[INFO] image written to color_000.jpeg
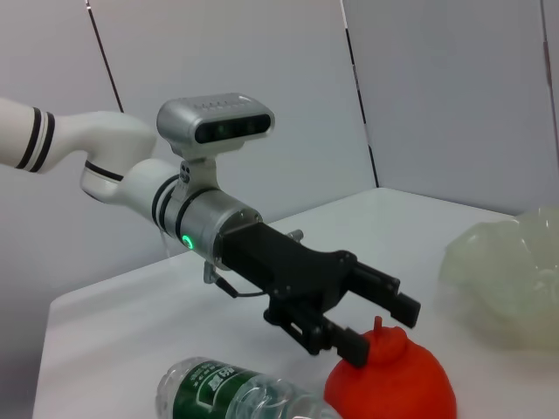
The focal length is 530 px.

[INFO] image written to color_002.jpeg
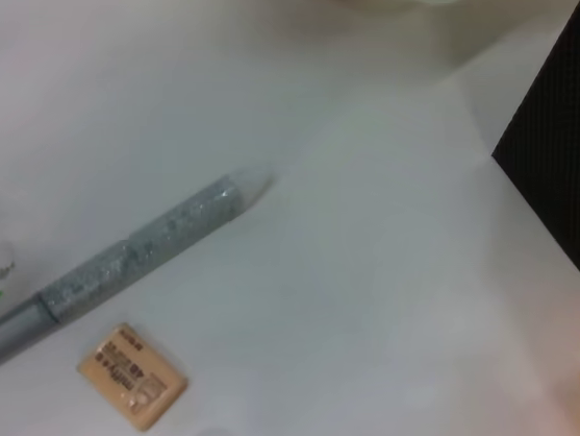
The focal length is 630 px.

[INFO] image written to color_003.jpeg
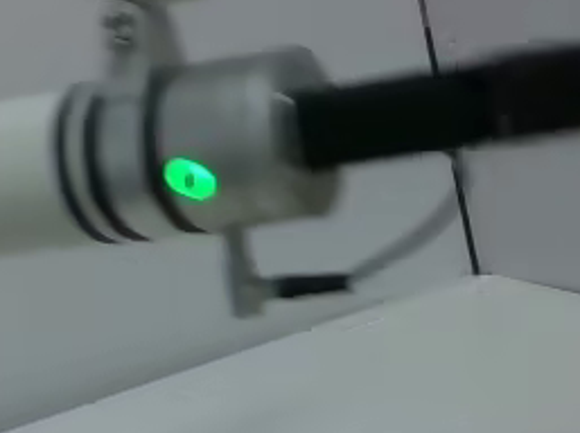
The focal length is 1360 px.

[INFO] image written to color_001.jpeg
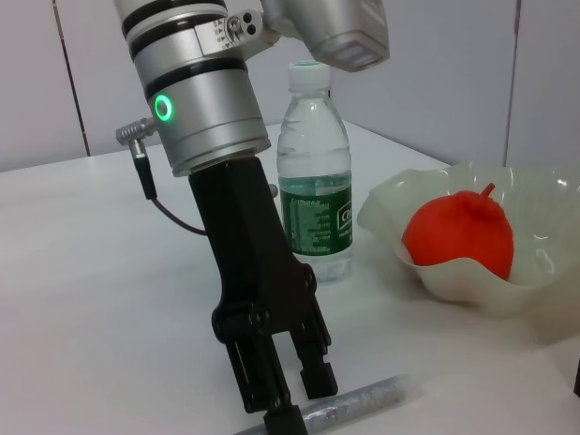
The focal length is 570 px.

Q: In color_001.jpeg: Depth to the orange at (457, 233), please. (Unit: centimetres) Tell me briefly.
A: The depth is 42.6cm.
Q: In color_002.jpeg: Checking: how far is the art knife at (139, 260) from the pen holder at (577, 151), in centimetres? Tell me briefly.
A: About 15.7cm.
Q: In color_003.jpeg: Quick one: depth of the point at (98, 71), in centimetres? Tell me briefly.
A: About 87.5cm.
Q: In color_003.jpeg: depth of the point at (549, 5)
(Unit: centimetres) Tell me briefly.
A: Roughly 83.6cm.
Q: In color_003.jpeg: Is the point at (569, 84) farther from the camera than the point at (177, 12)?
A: No.
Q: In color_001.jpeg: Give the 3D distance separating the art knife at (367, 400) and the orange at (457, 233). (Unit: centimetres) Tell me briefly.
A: My estimate is 15.3cm.
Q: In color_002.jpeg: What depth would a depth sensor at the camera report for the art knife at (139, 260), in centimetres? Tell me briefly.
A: Its depth is about 23.6cm.
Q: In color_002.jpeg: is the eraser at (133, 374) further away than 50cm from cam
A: No.
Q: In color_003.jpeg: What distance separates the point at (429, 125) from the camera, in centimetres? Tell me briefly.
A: Roughly 42.9cm from the viewpoint.
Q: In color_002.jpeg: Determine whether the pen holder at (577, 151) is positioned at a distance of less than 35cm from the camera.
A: Yes.
